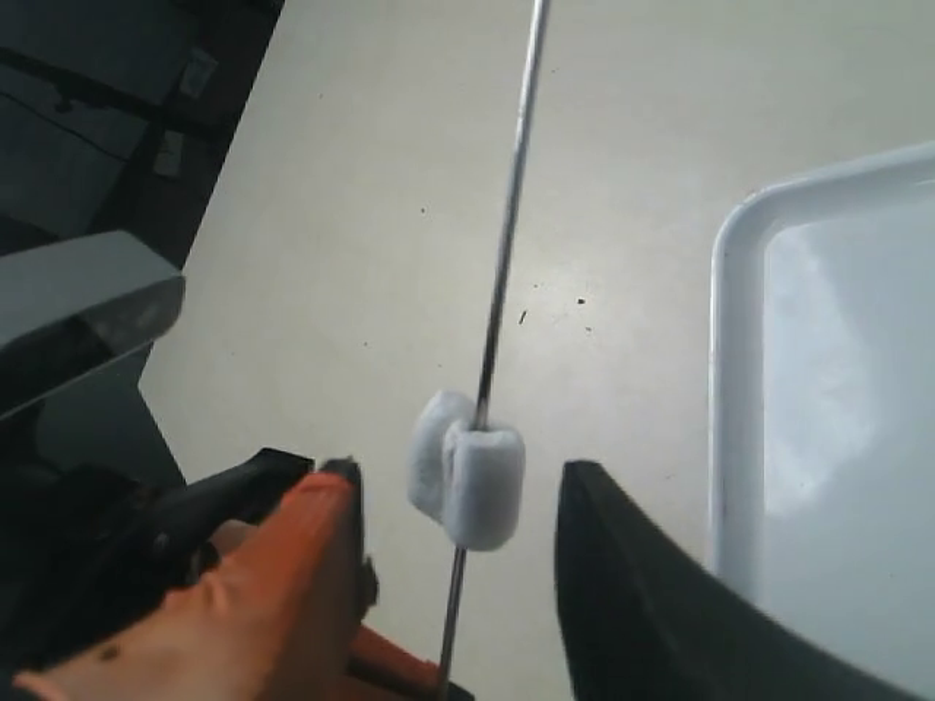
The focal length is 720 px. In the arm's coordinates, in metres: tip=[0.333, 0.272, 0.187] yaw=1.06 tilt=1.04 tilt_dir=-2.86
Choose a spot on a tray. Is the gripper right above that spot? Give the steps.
Tray: at (823, 288)
Where the gripper would land: (912, 531)
Error right in the picture: about -0.018 m
Error up in the picture: about 0.092 m
Picture right, in the arm's axes = (cos(yaw), sin(yaw)) = (cos(1.06), sin(1.06)) = (0.489, 0.872)
Picture up, in the arm's axes = (-sin(yaw), cos(yaw)) = (-0.872, 0.489)
Move = error right * picture right + error up * picture up = -0.018 * (0.489, 0.872) + 0.092 * (-0.872, 0.489) = (-0.089, 0.029) m
New position = tip + move = (0.333, 0.272) + (-0.089, 0.029) = (0.244, 0.301) m
Length of the move = sqrt((-0.089)^2 + 0.029^2) = 0.094 m
Lined up (within 0.02 m)? 0.094 >= 0.02, so no
